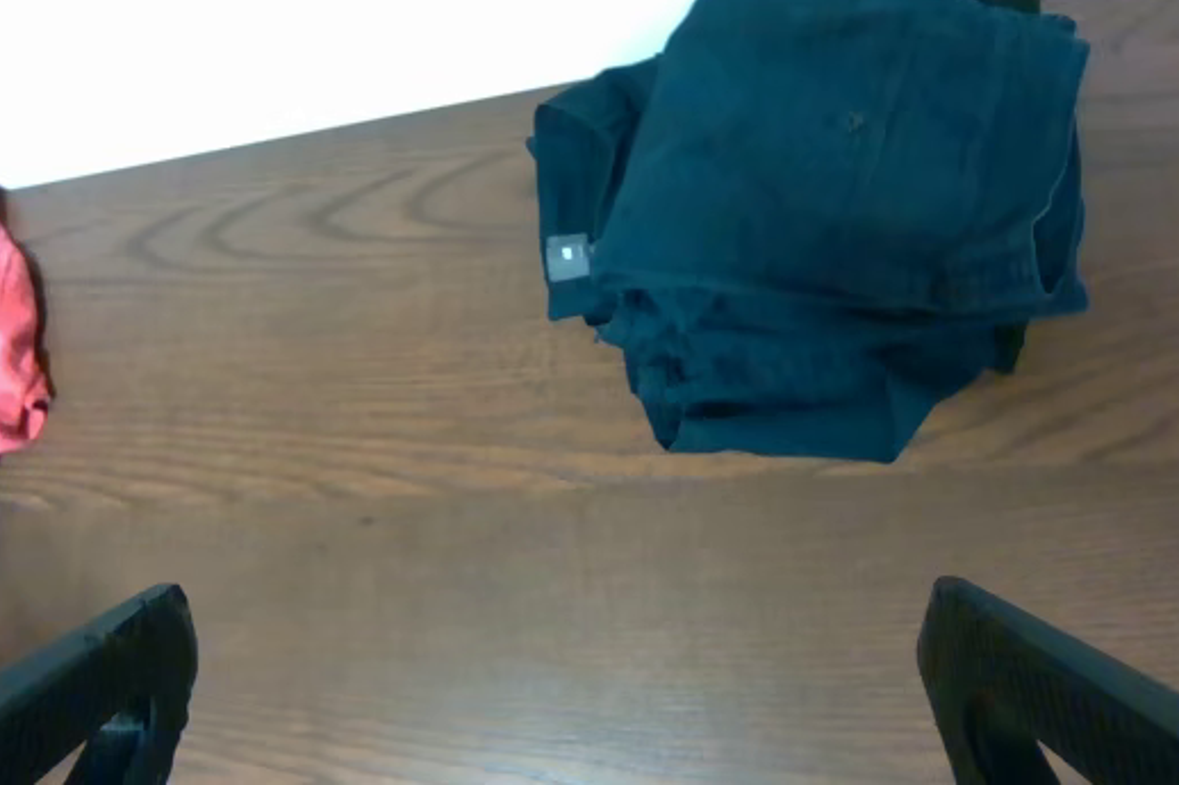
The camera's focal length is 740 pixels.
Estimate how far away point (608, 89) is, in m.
0.515
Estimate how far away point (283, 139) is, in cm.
70.3
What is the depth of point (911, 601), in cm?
41.3
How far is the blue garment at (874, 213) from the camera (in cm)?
44.5
